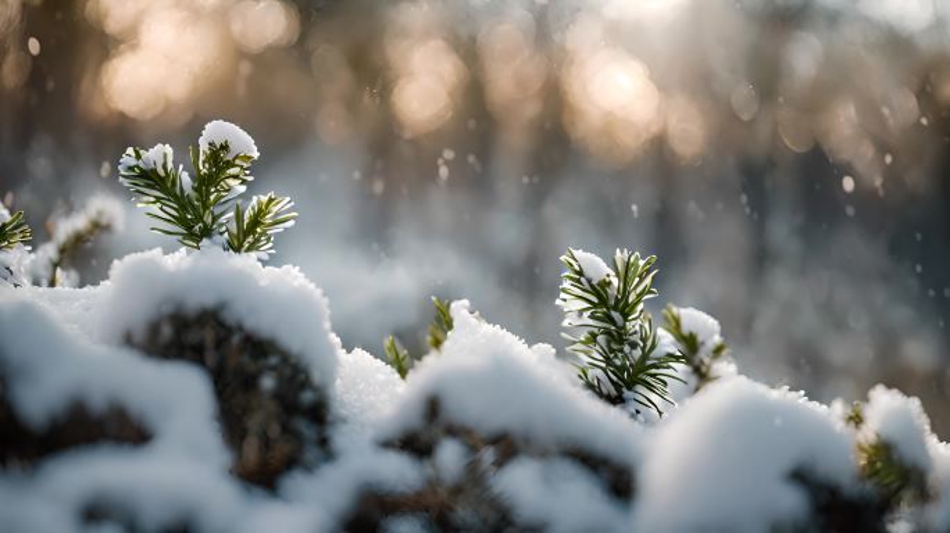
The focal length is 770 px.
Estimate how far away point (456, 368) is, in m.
0.234
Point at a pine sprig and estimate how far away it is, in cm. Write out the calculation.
Location: (206, 196)
Opposite edges: (120, 161), (288, 226)
Apparent size = sqrt((288 - 120)**2 + (226 - 161)**2) = 180 px
True size ~ 7.0 cm
Distance = focal length * true size / apparent size = 770 * 7.0 / 180 = 29.9 cm
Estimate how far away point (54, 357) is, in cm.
22.2
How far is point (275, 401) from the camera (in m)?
0.233
